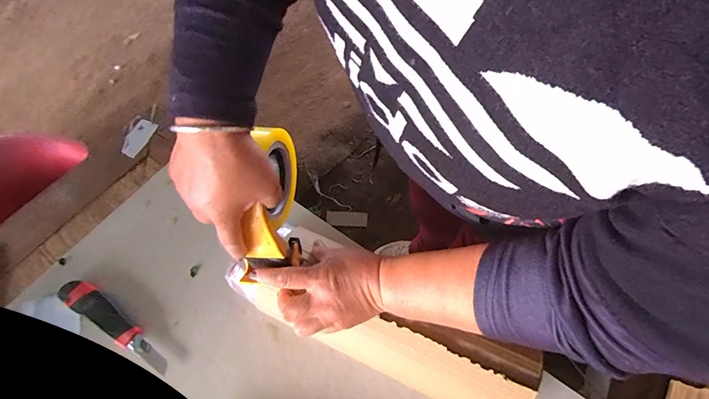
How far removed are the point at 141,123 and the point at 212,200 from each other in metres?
0.51

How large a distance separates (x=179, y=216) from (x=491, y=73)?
583mm

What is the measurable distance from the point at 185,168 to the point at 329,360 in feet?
1.15

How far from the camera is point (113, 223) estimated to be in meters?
0.61

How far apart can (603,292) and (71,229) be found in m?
0.75

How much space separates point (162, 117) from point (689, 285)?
79.3cm

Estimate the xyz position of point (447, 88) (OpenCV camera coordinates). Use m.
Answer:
(0.048, -0.058, 0.191)

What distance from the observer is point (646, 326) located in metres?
0.21

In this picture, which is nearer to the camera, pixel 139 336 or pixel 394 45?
pixel 394 45

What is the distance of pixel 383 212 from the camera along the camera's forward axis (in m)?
1.43

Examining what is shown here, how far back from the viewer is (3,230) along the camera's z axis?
24.00 inches

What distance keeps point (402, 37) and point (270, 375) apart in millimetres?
482

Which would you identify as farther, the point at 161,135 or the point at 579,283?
the point at 161,135

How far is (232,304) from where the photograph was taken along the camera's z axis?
0.55 metres

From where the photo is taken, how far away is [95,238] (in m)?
0.59

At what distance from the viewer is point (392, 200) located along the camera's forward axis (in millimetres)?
1447

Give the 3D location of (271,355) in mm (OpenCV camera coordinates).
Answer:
(-120, 224, 526)

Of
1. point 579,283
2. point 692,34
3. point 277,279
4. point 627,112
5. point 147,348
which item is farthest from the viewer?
point 147,348

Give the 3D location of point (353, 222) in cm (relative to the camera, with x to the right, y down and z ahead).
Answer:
(-0.4, 8.9, 140.5)

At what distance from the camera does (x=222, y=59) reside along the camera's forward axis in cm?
29.3

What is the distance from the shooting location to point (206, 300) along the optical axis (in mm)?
553

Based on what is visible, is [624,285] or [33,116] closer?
[624,285]

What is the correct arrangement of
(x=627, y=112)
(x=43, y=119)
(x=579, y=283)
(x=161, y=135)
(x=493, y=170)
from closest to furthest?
(x=627, y=112) < (x=493, y=170) < (x=579, y=283) < (x=161, y=135) < (x=43, y=119)
